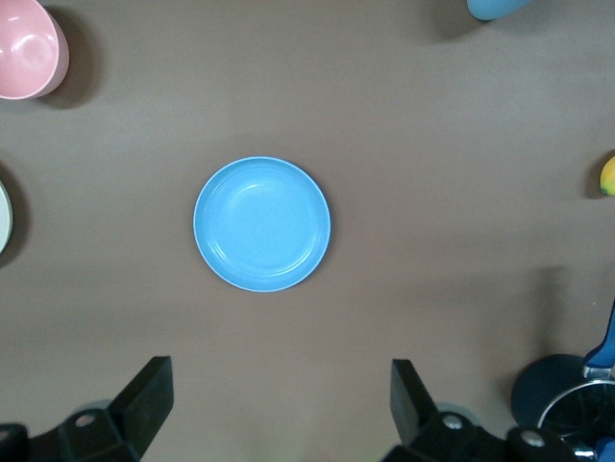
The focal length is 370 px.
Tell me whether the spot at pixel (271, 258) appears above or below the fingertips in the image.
above
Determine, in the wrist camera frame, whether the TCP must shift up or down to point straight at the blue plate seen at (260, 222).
up
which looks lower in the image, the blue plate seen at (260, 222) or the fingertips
the fingertips
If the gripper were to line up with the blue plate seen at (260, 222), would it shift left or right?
left
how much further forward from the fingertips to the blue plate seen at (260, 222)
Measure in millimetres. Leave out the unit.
401
